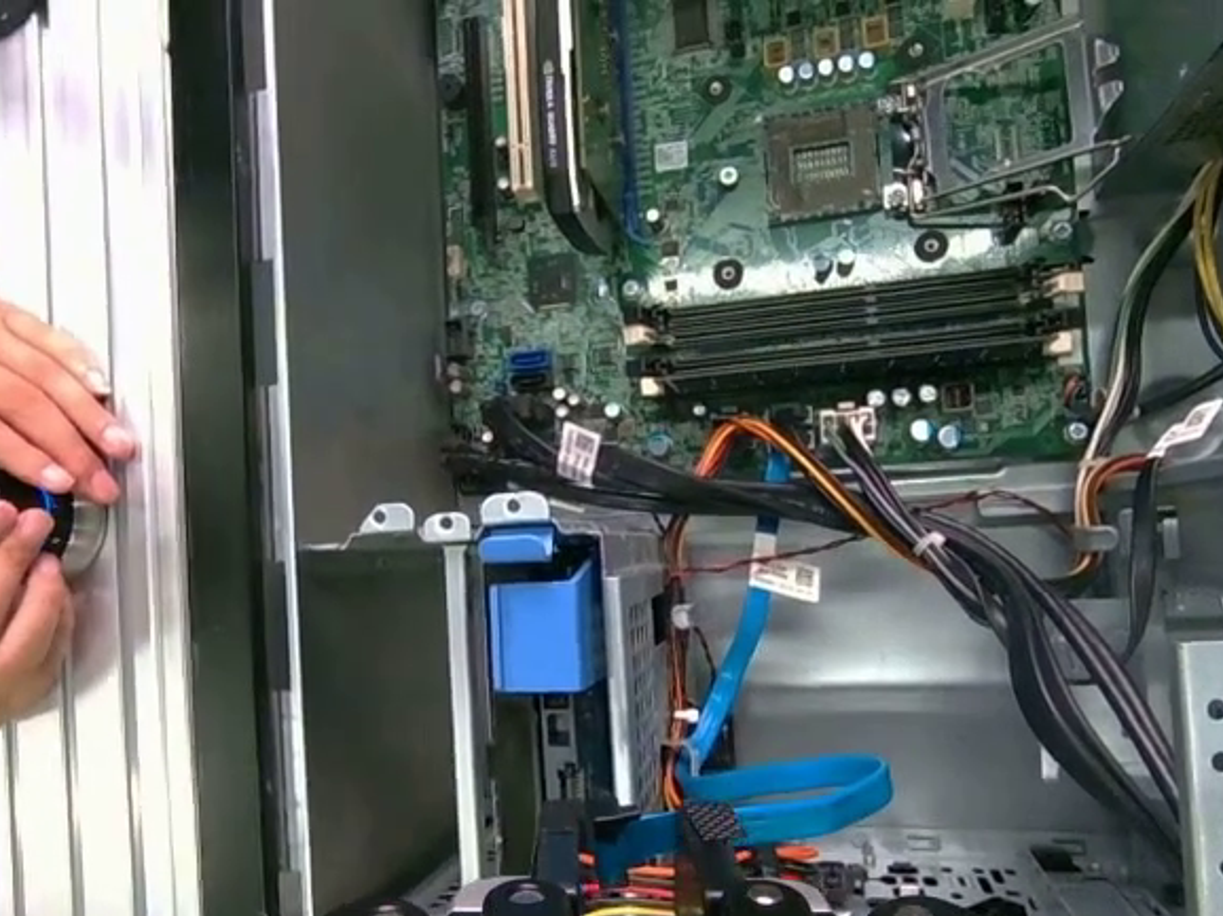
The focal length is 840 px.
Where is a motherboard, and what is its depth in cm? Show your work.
Position in the image: (790, 212)
Endpoints: (447, 233), (1086, 233)
Size in pixels = 1086 − 447 = 639 px
Actual size ≈ 24.9 cm
Distance from the camera = focal length × actual size / size in pixels = 840 × 24.9 / 639 = 32.7 cm
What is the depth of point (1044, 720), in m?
0.206
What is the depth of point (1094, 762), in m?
0.198
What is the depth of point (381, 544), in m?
0.229
